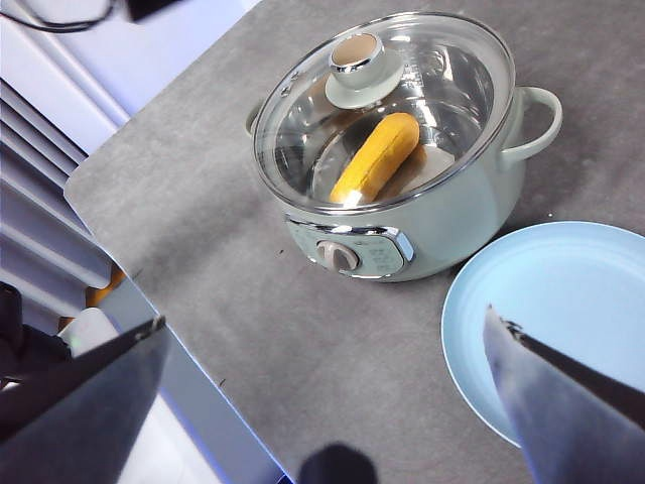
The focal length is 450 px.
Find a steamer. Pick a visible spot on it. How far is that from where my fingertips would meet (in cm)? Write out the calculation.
Where the fingertips would meet: pixel (330, 328), depth ~ 13.4 cm
Steamer: pixel (474, 216), depth ~ 38.0 cm
Forward = object depth - fingertip depth = 38.0 - 13.4 = 24.6 cm
Right of the fingertips ~ 12.0 cm
Down from the fingertips ~ -4.6 cm
Distance = sqrt(forward**2 + right**2 + down**2) = sqrt(24.6**2 + 12.0**2 + (-4.6)**2) = 27.8 cm
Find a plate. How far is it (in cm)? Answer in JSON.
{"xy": [564, 314], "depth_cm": 38.2}
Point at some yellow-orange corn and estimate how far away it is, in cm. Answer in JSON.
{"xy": [375, 157], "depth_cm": 44.1}
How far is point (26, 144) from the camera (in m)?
1.332
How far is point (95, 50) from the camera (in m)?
1.289
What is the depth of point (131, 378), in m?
0.107
